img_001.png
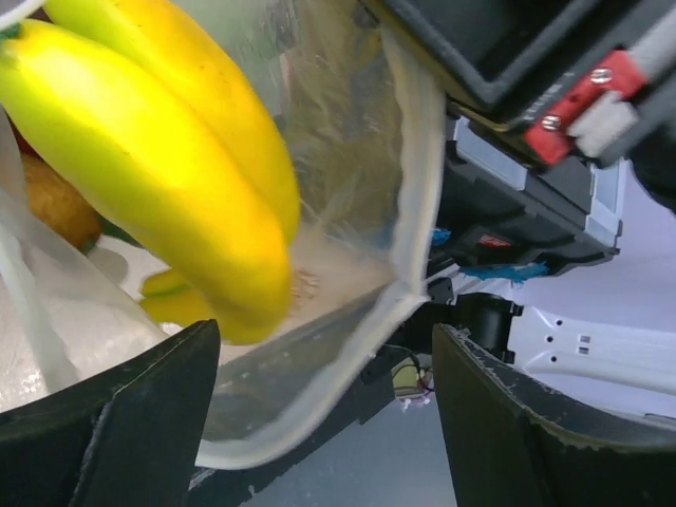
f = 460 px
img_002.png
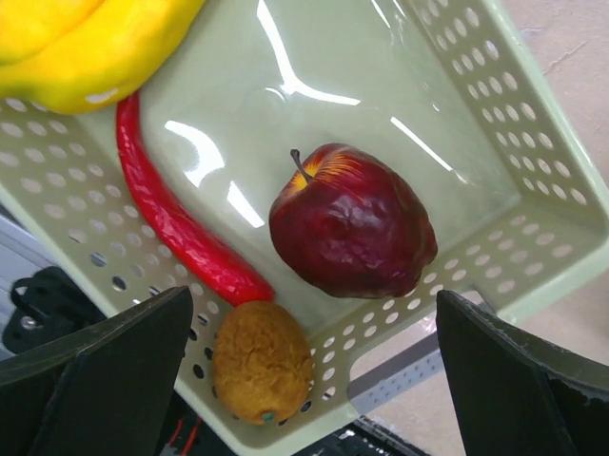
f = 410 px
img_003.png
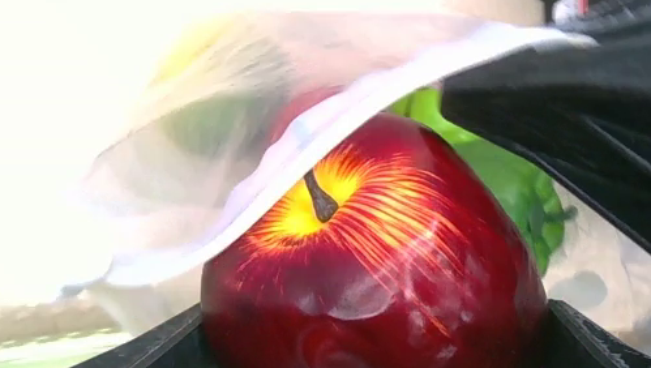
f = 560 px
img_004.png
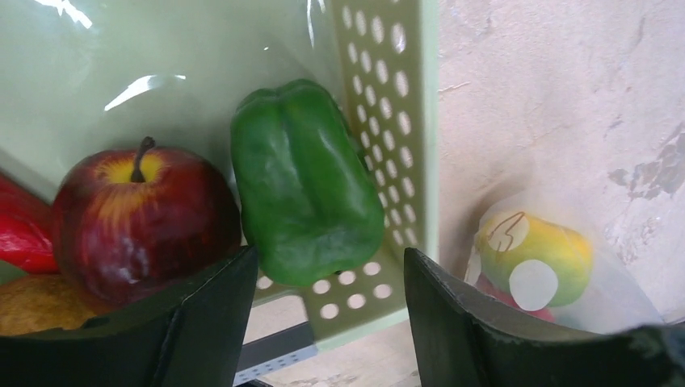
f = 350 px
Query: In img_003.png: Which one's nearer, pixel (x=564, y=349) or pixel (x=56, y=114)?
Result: Pixel (x=564, y=349) is nearer the lens.
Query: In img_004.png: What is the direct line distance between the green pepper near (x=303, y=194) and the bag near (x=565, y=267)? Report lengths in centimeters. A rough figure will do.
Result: I'd say 18 cm.
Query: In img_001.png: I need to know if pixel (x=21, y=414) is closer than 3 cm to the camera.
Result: no
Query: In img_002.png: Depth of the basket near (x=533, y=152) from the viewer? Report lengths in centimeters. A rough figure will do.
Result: 19 cm or so.
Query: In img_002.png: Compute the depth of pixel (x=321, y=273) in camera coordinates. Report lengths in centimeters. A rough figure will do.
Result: Around 20 cm.
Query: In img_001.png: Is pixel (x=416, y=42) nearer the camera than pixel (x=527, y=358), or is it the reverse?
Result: That would be pixel (x=416, y=42).
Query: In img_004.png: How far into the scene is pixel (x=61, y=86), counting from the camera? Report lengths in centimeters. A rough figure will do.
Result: Pixel (x=61, y=86) sits about 15 cm away.
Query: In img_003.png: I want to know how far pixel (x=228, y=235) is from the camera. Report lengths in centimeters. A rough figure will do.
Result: About 12 cm from the camera.
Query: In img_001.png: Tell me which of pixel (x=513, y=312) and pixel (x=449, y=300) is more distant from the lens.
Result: Pixel (x=449, y=300), it's more distant.
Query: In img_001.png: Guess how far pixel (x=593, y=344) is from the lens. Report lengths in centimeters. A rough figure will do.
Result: Around 40 cm.
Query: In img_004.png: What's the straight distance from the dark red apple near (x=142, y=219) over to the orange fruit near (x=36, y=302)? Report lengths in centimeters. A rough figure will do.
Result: ~7 cm
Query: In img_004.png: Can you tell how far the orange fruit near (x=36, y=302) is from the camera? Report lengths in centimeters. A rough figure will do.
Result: I'd say 14 cm.
